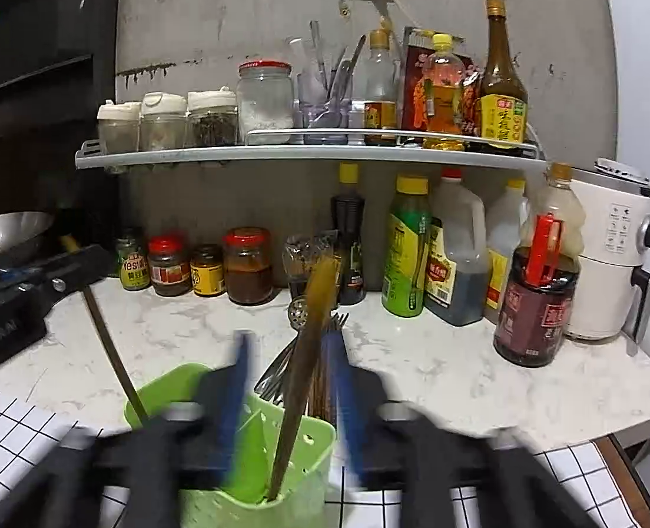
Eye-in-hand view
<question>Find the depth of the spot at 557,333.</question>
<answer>About 45.8 centimeters.</answer>
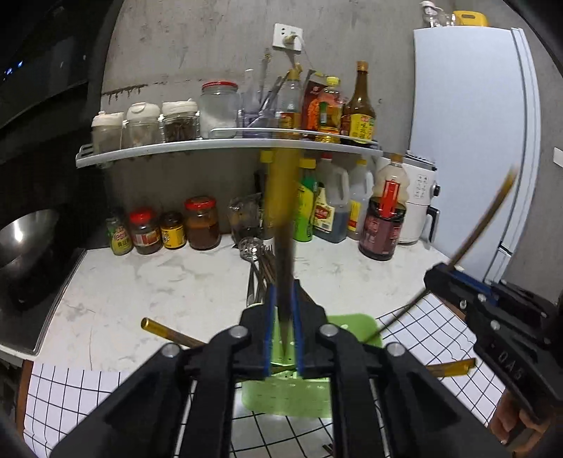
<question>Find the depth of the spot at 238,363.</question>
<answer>About 6.8 centimeters.</answer>
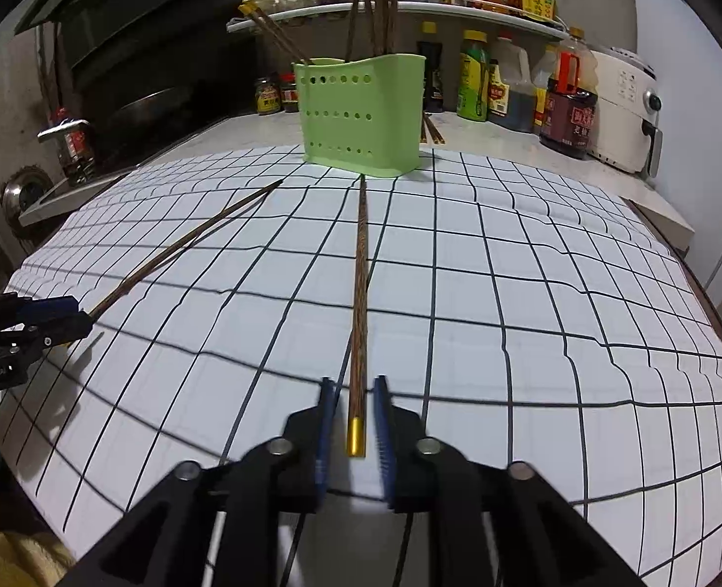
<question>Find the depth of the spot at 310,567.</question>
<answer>About 7.6 centimeters.</answer>
